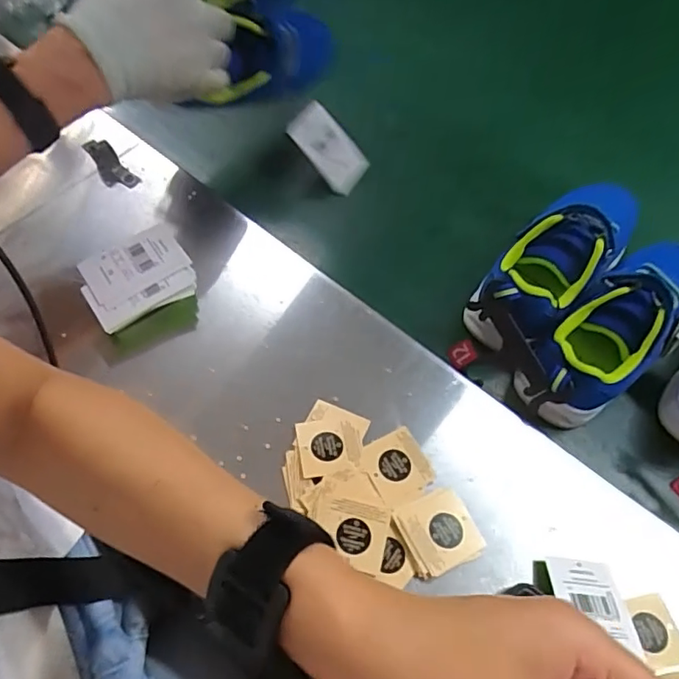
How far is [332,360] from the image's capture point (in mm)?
449

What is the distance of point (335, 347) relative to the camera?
0.455 metres

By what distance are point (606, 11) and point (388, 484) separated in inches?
45.08

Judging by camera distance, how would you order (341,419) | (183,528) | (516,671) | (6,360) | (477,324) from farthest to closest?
(477,324), (341,419), (6,360), (183,528), (516,671)

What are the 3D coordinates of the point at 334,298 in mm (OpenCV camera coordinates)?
(-5, -35, 477)

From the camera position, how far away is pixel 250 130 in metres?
0.558

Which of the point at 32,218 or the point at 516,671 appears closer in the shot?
the point at 516,671

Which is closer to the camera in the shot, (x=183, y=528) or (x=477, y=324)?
(x=183, y=528)

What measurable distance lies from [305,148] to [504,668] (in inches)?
19.15

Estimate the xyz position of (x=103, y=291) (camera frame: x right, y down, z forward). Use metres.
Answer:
(-0.190, -0.038, 0.431)

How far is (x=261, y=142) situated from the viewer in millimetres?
566

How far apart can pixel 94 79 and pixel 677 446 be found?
529 mm

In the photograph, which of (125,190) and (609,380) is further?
(125,190)

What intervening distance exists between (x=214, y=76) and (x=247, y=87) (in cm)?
4.7

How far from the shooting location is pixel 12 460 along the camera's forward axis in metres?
0.256

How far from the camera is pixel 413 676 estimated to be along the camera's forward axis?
0.574 ft

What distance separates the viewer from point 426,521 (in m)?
0.370

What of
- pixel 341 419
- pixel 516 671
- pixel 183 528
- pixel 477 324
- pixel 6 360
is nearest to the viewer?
pixel 516 671

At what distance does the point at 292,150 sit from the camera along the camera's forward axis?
0.560 metres

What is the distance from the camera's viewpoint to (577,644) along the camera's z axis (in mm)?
184

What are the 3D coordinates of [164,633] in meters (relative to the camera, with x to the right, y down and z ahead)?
(-0.145, 0.244, 0.432)

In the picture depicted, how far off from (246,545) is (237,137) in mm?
457

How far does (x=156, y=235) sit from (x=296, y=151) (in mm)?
181
